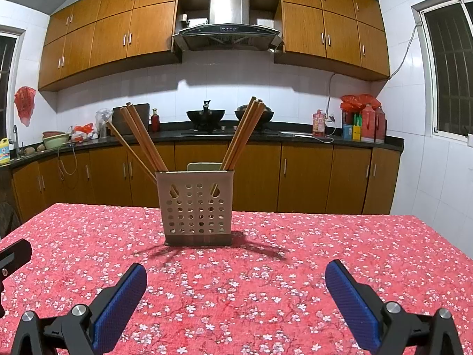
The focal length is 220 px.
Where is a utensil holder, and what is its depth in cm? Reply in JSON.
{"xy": [195, 218], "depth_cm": 37.6}
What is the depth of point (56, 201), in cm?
143.2
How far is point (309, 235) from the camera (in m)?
0.440
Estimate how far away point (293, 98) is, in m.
1.870
